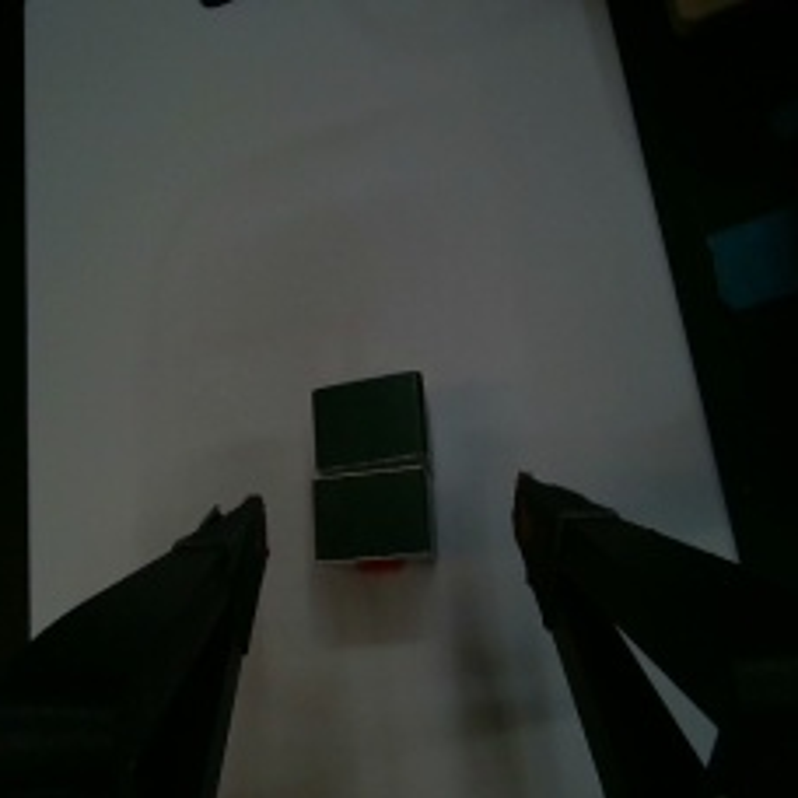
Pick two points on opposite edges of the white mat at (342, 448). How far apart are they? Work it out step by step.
Physical size ≈ 25.9 cm
Edge pixels: (29, 448), (708, 448)
Size in pixels = 708 − 29 = 679 px
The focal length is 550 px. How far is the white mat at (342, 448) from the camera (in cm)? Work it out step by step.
Depth = focal length × physical size / size in pixels = 550 × 25.9 / 679 = 21.0 cm
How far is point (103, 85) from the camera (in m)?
0.26
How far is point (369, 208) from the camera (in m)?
0.22
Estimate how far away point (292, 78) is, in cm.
24.0
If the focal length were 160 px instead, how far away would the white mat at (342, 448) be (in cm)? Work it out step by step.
Depth = focal length × physical size / size in pixels = 160 × 25.9 / 679 = 6.1 cm
